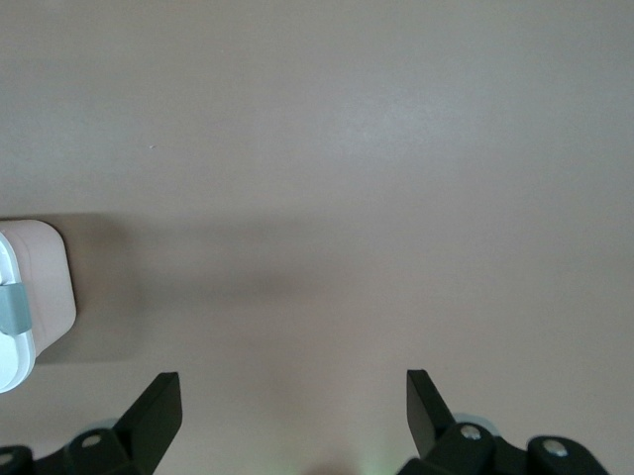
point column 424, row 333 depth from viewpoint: 63 cm
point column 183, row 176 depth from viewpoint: 59 cm
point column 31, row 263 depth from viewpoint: 51 cm
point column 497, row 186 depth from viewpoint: 58 cm
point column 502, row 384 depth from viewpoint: 64 cm
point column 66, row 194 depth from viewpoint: 60 cm
